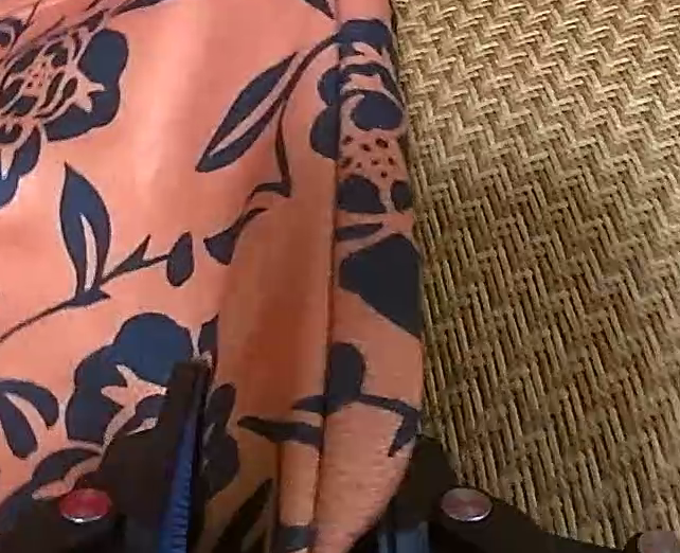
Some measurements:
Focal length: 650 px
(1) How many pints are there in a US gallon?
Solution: 8 pints
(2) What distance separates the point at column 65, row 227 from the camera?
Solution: About 15.4 cm
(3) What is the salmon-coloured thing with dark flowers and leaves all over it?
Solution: It is a piece of printed fabric with folds in it.
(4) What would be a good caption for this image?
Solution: A robot gripper closes in on a fold of floral cloth over a woven surface.
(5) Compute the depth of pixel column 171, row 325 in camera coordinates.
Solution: About 14.2 cm
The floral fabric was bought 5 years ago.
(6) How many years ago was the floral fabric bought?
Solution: It was bought 5 years ago.
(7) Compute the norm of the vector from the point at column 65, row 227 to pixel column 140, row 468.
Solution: About 8.2 cm
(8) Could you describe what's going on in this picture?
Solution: A piece of salmon-orange fabric with a dark navy floral print lies over a woven, straw-coloured surface. The dark jaws of a gripper, with blue on the inside and round metallic fasteners, reach in from the bottom edge around a fold of the fabric.
